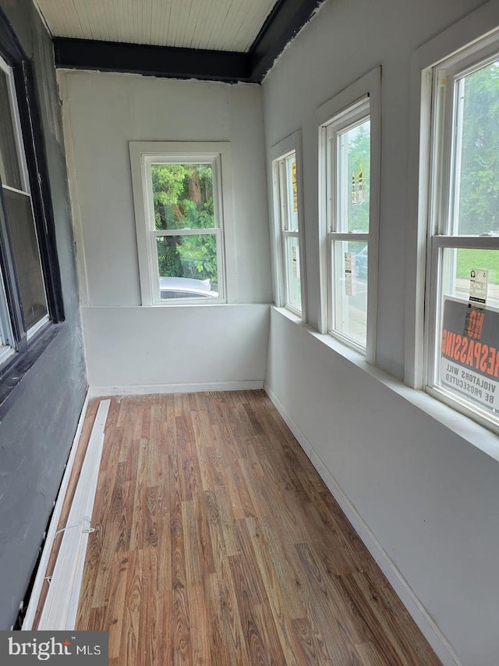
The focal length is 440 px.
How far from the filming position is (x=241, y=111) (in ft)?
13.1

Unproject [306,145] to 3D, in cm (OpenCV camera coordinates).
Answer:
(37, -121, 287)

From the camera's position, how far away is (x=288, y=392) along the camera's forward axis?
3.56m

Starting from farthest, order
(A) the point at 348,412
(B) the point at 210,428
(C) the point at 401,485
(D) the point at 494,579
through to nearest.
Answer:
(B) the point at 210,428
(A) the point at 348,412
(C) the point at 401,485
(D) the point at 494,579

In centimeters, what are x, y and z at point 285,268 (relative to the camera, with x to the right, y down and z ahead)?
(32, -57, 393)

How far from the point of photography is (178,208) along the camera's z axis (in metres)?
4.08

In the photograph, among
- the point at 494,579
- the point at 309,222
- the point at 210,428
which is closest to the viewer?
the point at 494,579

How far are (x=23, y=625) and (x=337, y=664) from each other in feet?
3.92

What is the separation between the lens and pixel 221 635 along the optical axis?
68.7 inches

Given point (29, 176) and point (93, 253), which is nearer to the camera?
point (29, 176)

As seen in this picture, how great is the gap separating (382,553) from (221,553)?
76 cm

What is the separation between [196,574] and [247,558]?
0.84 feet

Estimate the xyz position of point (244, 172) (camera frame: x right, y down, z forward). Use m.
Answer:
(-0.05, -1.47, 4.07)

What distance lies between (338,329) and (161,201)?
2199 mm

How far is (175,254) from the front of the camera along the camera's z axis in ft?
13.6

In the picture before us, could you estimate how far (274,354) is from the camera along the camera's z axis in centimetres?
400

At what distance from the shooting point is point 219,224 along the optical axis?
414cm

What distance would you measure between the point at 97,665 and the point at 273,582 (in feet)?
2.53

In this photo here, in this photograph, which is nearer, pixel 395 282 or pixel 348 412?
pixel 395 282

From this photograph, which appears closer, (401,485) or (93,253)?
(401,485)

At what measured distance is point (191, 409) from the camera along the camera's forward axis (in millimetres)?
3957

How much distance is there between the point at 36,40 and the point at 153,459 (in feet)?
9.34

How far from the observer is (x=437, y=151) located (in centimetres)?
164
